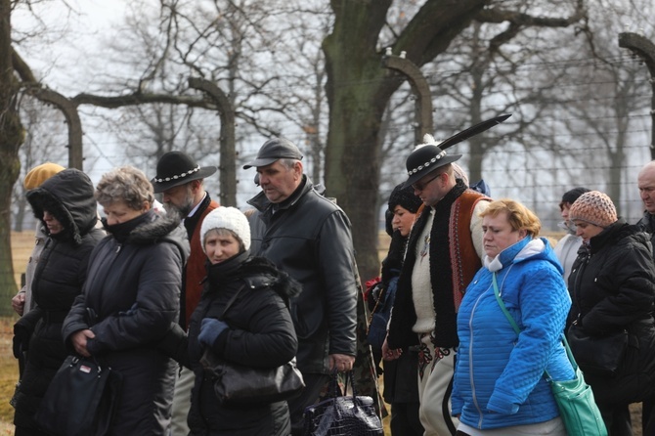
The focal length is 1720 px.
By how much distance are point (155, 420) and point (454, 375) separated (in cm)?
150

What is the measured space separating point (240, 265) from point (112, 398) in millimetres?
971

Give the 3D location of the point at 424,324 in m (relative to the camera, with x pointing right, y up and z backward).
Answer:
(0.53, -0.58, -9.39)

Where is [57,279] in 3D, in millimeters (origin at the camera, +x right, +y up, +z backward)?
(-1502, -340, -9569)

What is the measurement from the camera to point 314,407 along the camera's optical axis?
8.72 metres

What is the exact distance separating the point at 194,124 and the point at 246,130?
2.89 feet

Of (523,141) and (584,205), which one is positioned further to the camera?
(523,141)

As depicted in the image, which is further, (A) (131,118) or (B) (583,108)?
(B) (583,108)

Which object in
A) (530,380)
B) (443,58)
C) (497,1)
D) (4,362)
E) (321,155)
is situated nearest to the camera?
(530,380)

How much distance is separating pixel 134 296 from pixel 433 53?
58.0 ft

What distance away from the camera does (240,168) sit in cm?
1797

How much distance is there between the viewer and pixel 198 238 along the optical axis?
405 inches

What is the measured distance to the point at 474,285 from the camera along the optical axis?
8.21 metres

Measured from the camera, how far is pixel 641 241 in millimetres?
10072

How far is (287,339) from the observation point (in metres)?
7.77

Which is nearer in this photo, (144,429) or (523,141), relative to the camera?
(144,429)

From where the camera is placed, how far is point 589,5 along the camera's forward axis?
1047 inches

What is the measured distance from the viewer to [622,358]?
1000 cm

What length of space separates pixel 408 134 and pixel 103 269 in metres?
33.6

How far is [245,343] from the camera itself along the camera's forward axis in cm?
769

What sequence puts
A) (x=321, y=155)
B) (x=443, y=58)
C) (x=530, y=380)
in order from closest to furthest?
(x=530, y=380) → (x=321, y=155) → (x=443, y=58)

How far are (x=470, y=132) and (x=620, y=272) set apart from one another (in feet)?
4.03

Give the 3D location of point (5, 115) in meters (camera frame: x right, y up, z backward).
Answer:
(-4.45, 1.41, -23.79)
